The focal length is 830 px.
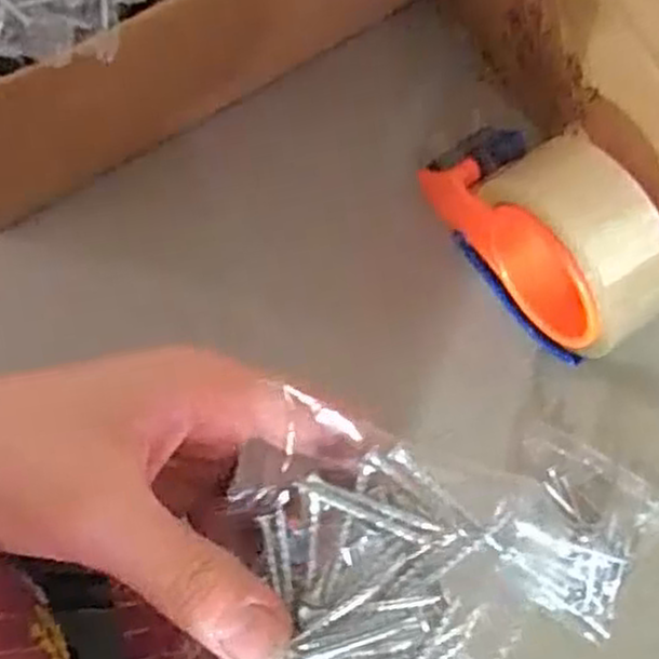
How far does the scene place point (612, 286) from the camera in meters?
0.394

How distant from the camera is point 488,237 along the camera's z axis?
427 millimetres

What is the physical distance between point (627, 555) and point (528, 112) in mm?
247

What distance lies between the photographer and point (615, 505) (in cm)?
40.9

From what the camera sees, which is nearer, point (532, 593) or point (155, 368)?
point (155, 368)

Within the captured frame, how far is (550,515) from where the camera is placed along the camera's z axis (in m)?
0.414

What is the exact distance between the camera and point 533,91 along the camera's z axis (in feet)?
1.499

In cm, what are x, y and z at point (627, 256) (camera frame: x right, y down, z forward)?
(13.8, -3.4, 38.5)

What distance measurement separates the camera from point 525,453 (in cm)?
43.2

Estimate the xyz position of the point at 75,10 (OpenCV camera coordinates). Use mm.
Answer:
(-110, -138, 378)

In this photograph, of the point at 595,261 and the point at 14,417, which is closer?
the point at 14,417

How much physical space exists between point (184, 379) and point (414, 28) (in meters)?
0.364

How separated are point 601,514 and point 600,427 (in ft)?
0.180

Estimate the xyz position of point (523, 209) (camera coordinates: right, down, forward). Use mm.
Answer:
(91, -56, 391)

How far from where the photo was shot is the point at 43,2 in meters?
0.376

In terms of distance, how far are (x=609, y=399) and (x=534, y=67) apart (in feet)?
0.593

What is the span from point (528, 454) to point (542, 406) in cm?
3.4

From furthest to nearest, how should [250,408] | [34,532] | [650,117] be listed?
[650,117]
[250,408]
[34,532]

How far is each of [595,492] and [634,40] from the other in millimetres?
213

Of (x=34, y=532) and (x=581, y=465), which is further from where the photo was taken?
(x=581, y=465)

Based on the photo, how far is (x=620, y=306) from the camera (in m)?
0.399

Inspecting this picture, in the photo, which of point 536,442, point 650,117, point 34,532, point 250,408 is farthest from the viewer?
point 536,442

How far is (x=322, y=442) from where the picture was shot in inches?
9.24
